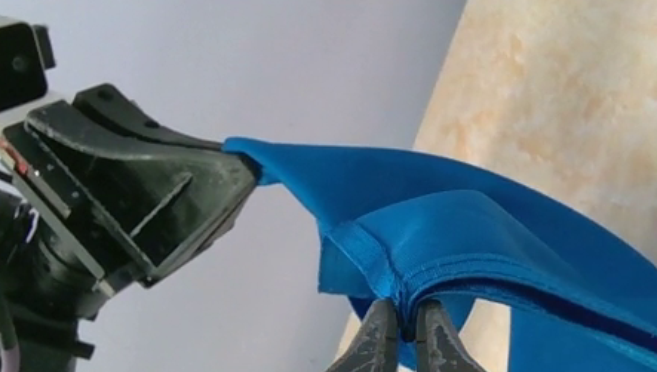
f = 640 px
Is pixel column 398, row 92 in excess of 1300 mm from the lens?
No
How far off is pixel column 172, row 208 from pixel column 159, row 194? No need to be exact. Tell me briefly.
Straight line: 9 mm.
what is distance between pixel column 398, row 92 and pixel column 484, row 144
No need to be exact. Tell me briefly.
185 mm or so.
